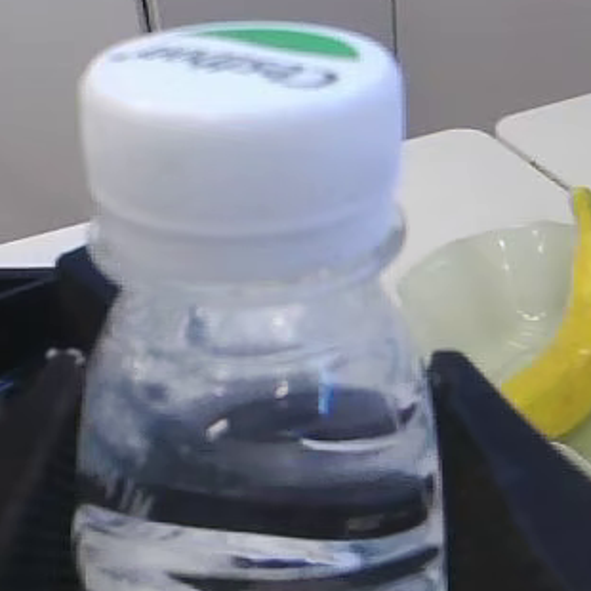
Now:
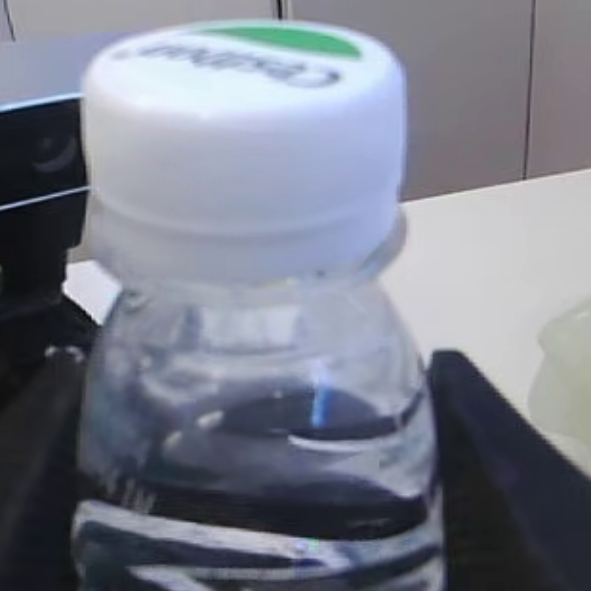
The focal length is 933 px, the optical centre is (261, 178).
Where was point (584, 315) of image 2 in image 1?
[440, 263]
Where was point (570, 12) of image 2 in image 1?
out of view
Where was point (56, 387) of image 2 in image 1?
on the gripper
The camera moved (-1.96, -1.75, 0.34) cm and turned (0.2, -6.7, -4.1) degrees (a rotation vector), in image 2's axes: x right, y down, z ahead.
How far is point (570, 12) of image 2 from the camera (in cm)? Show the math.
Same point in image 1: out of view, so can't triangulate
Depth: about 141.8 cm
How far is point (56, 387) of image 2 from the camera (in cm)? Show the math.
Same point in image 1: it moves with the camera, so can't triangulate
Depth: about 10.4 cm
